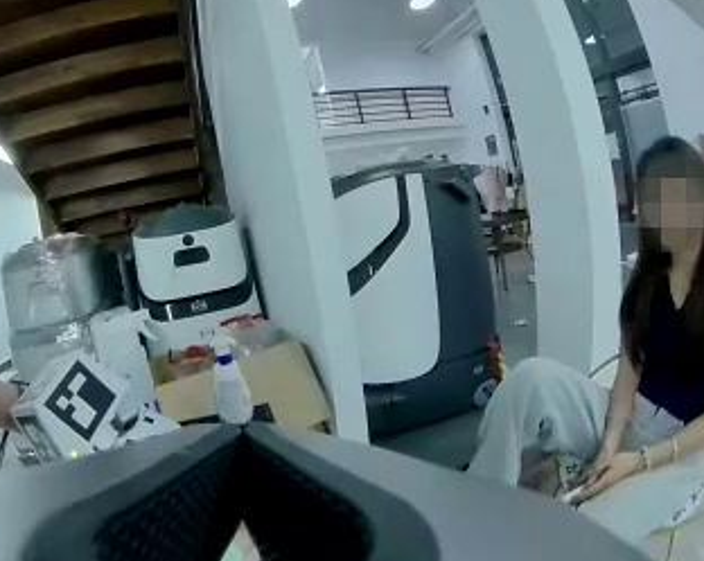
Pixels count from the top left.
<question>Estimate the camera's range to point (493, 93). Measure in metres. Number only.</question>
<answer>7.03</answer>
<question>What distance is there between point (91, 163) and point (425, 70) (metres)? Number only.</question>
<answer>7.25</answer>
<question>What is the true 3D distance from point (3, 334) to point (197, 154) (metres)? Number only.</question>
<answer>2.91</answer>
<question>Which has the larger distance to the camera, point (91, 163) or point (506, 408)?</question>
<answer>point (91, 163)</answer>
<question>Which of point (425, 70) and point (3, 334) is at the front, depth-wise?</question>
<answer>point (3, 334)</answer>
